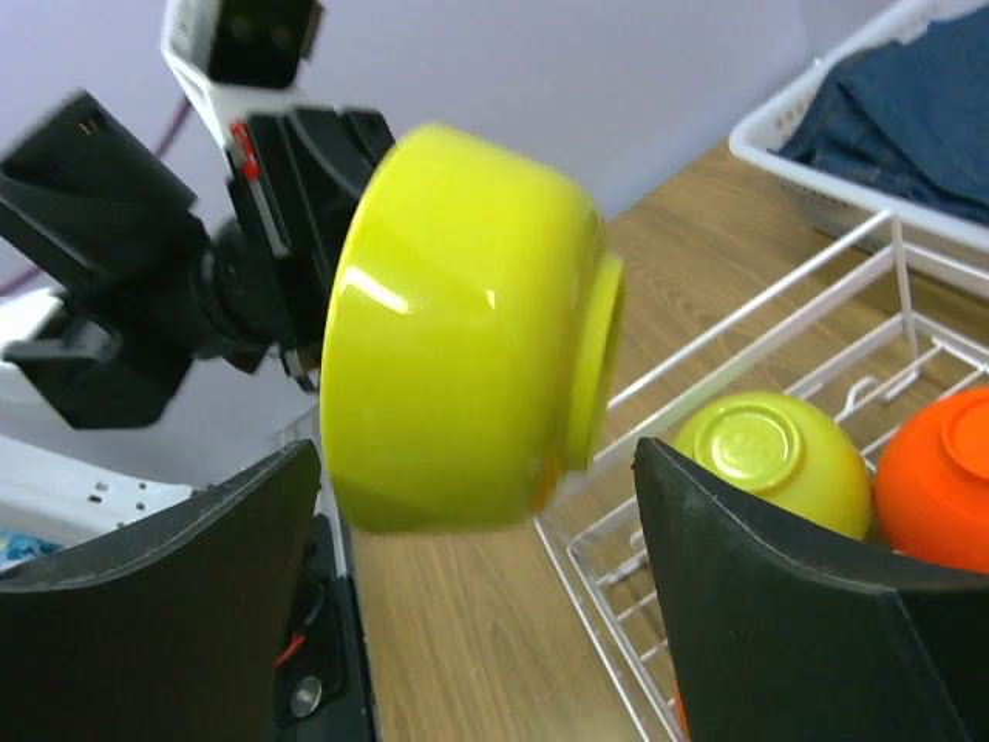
(1) If the lime green bowl at (770, 444) were pushed to the left in the image, would it end up nearer the photo's centre?
A. no B. yes
Solution: B.
(2) A crop window starts centred on the image; to bring it closer to the dish rack at (907, 356), should it slide left or right?
A. right B. left
Solution: A.
